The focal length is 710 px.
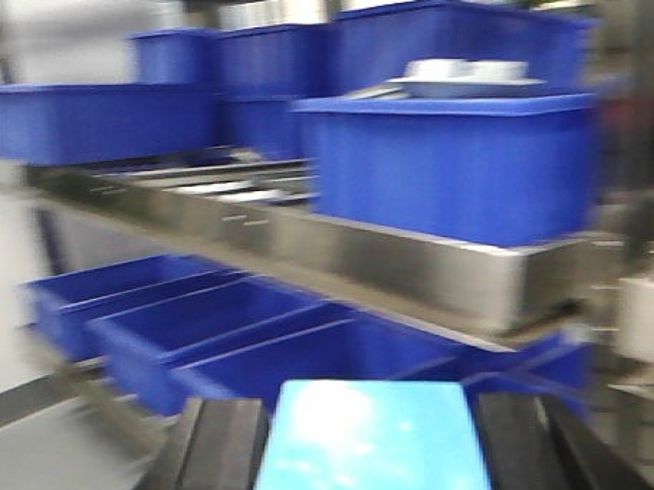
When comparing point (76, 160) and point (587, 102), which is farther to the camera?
point (76, 160)

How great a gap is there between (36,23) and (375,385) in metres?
2.201

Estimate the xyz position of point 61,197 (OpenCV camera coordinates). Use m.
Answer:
(-0.584, -0.104, 1.625)

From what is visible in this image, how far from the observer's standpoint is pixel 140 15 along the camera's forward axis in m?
2.231

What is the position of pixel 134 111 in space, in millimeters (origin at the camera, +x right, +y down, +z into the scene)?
(-433, -302, 1657)

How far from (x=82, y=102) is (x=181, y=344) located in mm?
640

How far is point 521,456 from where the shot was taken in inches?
3.99

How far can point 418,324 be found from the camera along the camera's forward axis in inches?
30.14

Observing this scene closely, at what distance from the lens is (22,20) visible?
203.9 cm

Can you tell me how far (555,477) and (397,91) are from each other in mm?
785

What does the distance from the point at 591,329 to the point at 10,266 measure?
185.6 cm

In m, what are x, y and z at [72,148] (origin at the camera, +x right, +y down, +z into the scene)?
(-0.544, -0.207, 1.585)

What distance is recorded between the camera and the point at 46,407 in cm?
237.7

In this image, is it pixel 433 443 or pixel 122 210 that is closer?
pixel 433 443

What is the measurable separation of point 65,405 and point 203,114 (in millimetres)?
1182

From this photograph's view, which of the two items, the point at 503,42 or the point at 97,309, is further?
the point at 97,309

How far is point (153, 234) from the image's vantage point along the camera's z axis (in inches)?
48.61

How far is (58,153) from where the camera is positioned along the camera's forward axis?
1572 mm

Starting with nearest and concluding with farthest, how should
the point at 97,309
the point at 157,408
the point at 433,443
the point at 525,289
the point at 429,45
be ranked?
1. the point at 433,443
2. the point at 525,289
3. the point at 429,45
4. the point at 157,408
5. the point at 97,309

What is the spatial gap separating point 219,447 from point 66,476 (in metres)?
2.129

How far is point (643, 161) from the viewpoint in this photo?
2.334ft

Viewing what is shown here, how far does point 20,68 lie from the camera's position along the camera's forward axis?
80.61 inches

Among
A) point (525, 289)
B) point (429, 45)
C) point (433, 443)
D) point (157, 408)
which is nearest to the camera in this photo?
point (433, 443)
